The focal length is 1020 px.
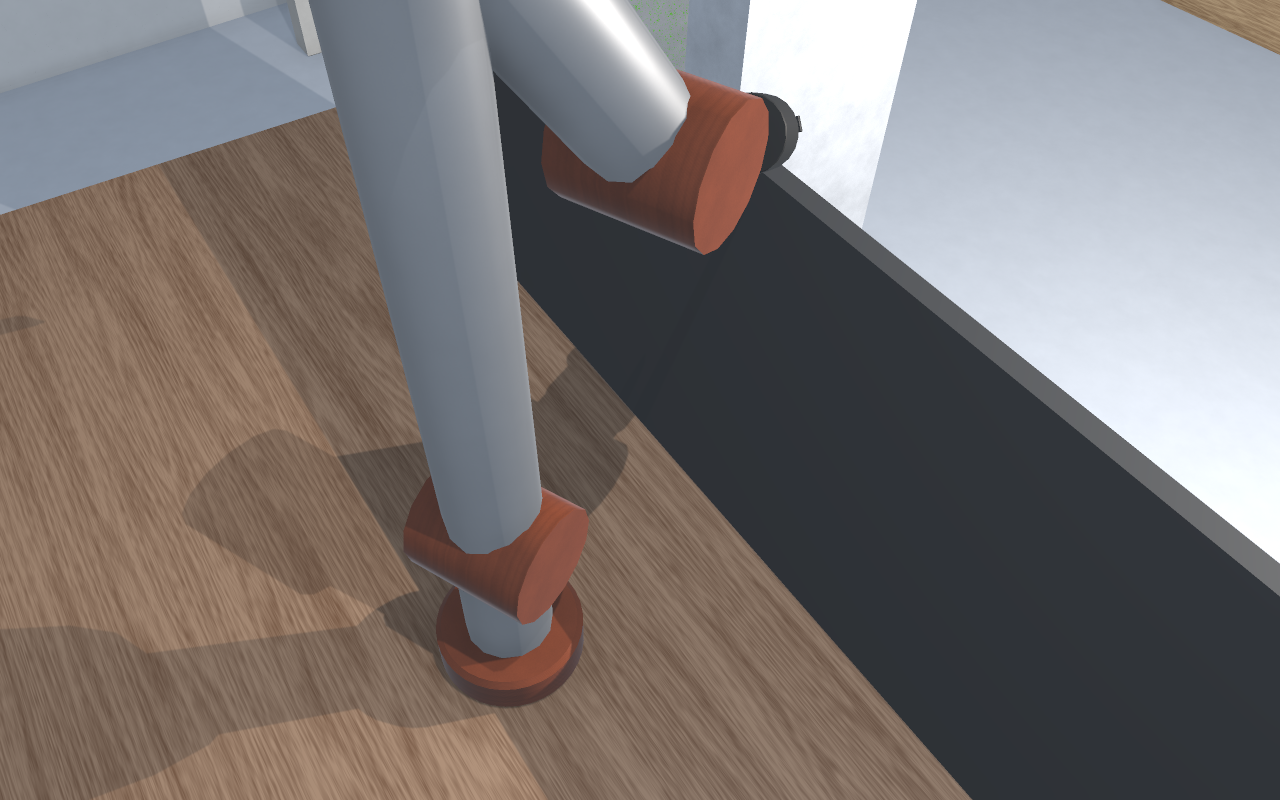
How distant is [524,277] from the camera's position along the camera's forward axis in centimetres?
141.0

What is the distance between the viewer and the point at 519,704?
2.400 ft

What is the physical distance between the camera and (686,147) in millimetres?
480

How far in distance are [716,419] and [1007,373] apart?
437mm

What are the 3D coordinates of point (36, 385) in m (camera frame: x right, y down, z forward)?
(-0.547, -0.013, 0.925)

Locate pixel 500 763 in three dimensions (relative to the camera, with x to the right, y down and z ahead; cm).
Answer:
(-9.7, 25.3, 70.9)

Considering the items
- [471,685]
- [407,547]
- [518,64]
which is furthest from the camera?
[471,685]

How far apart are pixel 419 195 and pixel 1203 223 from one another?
2.540 m

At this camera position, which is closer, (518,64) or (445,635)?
(518,64)

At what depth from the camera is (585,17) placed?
1.312 ft

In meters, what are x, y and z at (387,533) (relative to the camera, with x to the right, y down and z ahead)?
(-0.206, 0.109, 0.831)

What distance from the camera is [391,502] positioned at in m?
0.851

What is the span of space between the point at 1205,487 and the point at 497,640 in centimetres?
170.4

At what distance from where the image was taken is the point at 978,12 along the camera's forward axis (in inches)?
122.37

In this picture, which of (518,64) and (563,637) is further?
(563,637)

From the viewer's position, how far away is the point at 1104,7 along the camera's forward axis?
314.8 cm

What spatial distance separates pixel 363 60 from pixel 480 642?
1.508ft

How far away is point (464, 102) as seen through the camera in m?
0.385

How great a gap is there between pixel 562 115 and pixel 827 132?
1083 mm

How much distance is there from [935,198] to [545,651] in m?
2.056

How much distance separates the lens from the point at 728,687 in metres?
0.751

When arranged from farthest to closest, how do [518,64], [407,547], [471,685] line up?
1. [471,685]
2. [407,547]
3. [518,64]
